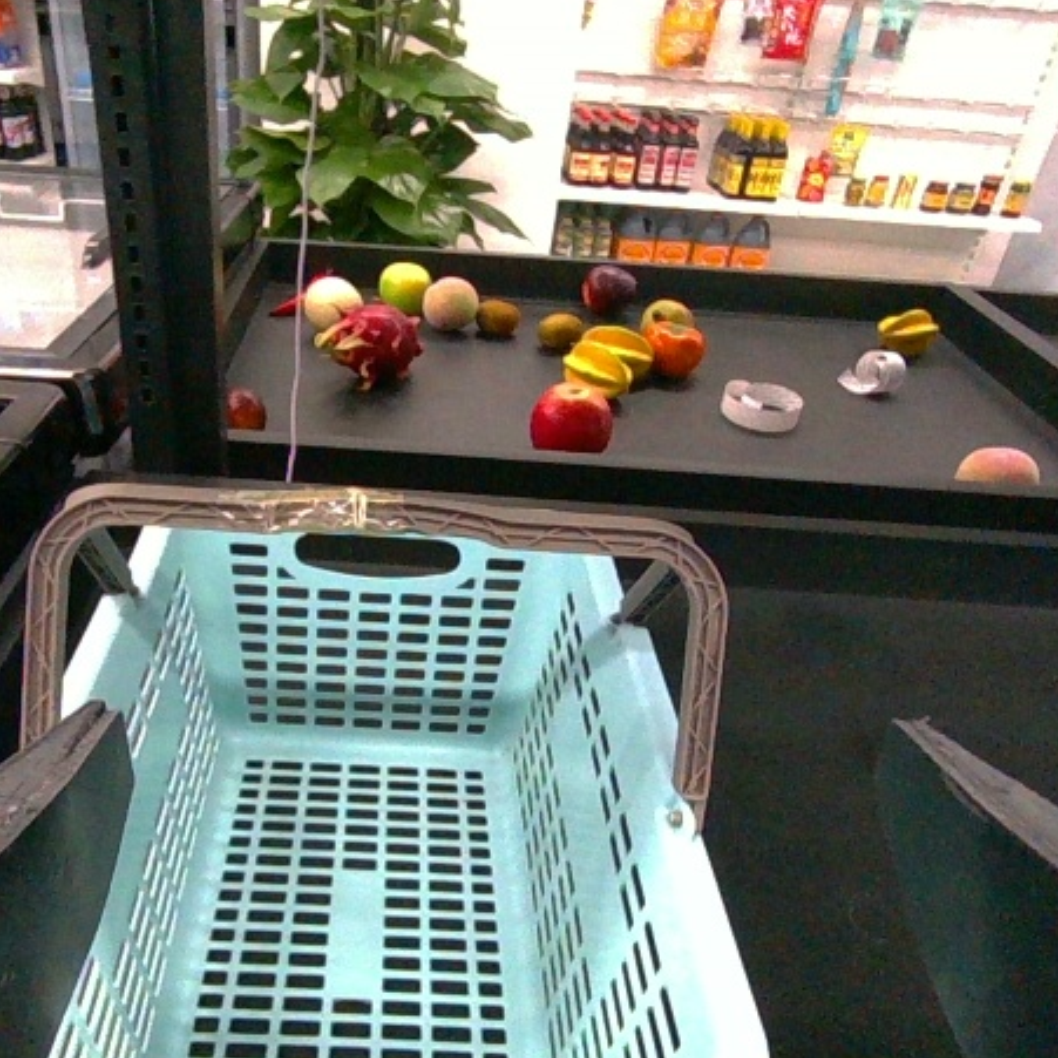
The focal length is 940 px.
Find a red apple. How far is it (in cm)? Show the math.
Position in the image: (568, 416)
Endpoints: (531, 417), (611, 417)
Size in pixels = 611 - 531 = 80 px
Real size ~ 9.3 cm
Depth = focal length * real size / size in pixels = 940 * 9.3 / 80 = 109.3 cm
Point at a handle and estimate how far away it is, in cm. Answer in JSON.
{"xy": [111, 503], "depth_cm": 38.8}
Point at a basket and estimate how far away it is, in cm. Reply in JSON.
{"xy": [414, 859], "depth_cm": 61.9}
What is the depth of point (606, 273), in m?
1.54
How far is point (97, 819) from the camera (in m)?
0.09
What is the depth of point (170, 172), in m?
0.76
